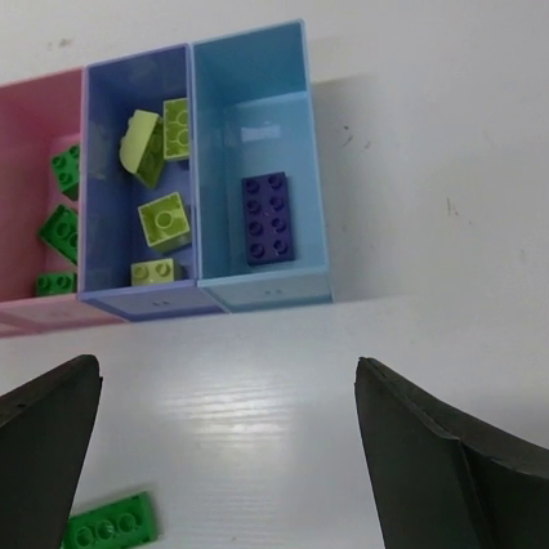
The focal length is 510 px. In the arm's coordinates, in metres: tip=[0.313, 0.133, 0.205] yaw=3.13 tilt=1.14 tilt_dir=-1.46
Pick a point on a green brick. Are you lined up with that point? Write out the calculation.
Green brick: at (117, 527)
Going straight down, the gripper lands at: (314, 407)
Offset right in the picture ~ -0.129 m
Offset up in the picture ~ -0.077 m
Picture right, in the arm's axes = (cos(yaw), sin(yaw)) = (cos(3.13), sin(3.13)) = (-1.000, 0.012)
Picture up, in the arm's axes = (-sin(yaw), cos(yaw)) = (-0.012, -1.000)
Move = offset right * picture right + offset up * picture up = -0.129 * (-1.000, 0.012) + (-0.077) * (-0.012, -1.000) = (0.130, 0.075) m
Target = tip + move = (0.313, 0.133) + (0.130, 0.075) = (0.443, 0.208) m
Distance to move = sqrt(0.130**2 + 0.075**2) = 0.150 m
Lined up (within 0.02 m)? 0.150 >= 0.02, so no
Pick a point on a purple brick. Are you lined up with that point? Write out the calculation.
Purple brick: at (268, 237)
Going straight down, the gripper lands at: (314, 407)
Offset right in the picture ~ -0.025 m
Offset up in the picture ~ 0.113 m
Picture right, in the arm's axes = (cos(yaw), sin(yaw)) = (cos(3.13), sin(3.13)) = (-1.000, 0.012)
Picture up, in the arm's axes = (-sin(yaw), cos(yaw)) = (-0.012, -1.000)
Move = offset right * picture right + offset up * picture up = -0.025 * (-1.000, 0.012) + 0.113 * (-0.012, -1.000) = (0.024, -0.113) m
Target = tip + move = (0.313, 0.133) + (0.024, -0.113) = (0.337, 0.020) m
Distance to move = sqrt(0.024**2 + (-0.113)**2) = 0.116 m
Lined up (within 0.02 m)? 0.116 >= 0.02, so no
